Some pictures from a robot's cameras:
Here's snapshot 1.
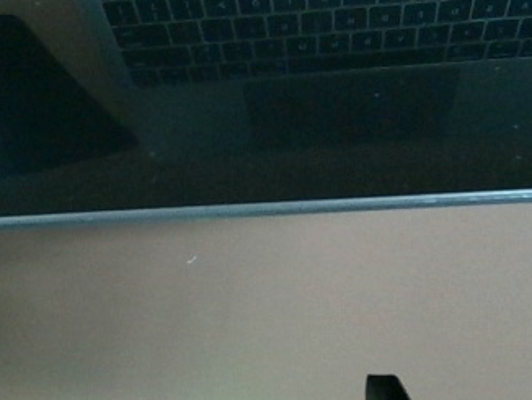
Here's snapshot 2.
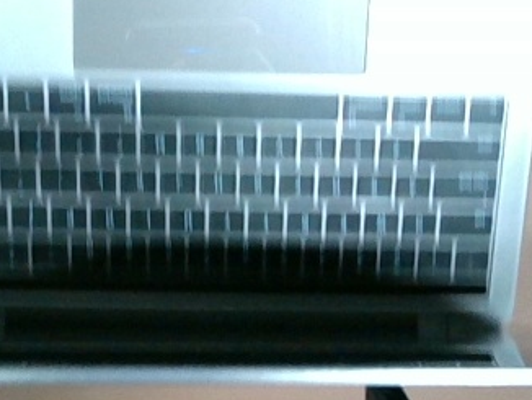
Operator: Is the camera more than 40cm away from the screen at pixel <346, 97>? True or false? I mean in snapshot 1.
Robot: false
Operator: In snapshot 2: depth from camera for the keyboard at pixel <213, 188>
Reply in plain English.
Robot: 30.4cm or so.
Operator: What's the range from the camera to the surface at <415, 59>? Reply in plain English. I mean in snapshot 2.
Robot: 29.8cm, roughly.
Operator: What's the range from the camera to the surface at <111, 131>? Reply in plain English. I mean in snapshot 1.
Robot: Maybe 17.4cm.
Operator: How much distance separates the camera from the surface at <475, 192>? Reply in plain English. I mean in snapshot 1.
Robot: It's about 14.1cm away.
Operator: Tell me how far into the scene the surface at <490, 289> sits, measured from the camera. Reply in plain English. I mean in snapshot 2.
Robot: I'd estimate 33.2cm.
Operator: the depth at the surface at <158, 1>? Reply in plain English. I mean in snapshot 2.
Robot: About 27.9cm.
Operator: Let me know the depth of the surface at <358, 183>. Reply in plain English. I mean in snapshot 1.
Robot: It's roughly 14.7cm from the lens.
